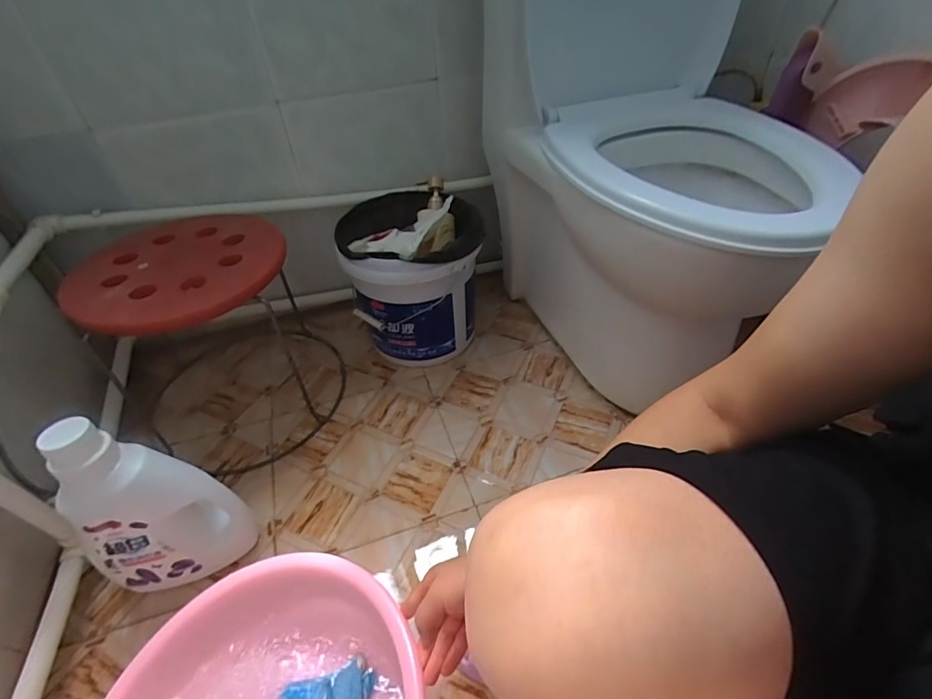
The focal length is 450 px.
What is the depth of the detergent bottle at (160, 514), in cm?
55.7
